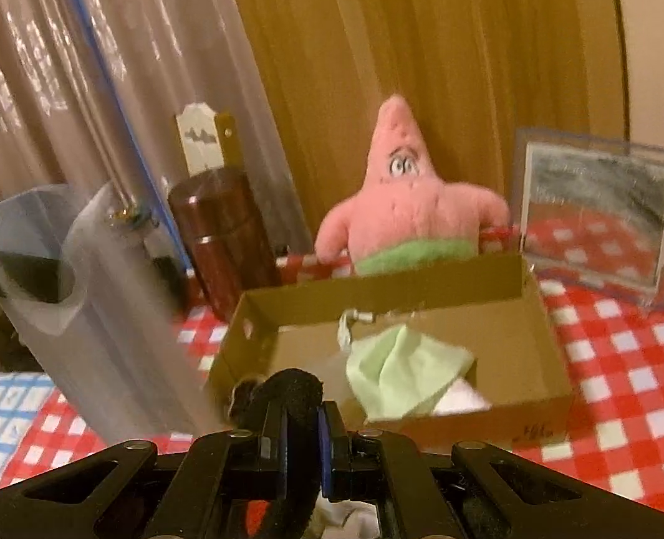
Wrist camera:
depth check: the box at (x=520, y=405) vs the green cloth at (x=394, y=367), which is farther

The green cloth is further.

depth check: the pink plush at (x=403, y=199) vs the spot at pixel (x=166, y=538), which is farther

The pink plush at (x=403, y=199) is further.

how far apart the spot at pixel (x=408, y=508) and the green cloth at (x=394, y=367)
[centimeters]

Around 36.4 cm, point to point.

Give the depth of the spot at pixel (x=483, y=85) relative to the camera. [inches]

Close to 22.0 in.

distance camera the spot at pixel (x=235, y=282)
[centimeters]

That's 60.0 cm.

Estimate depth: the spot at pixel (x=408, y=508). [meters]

0.068 m.

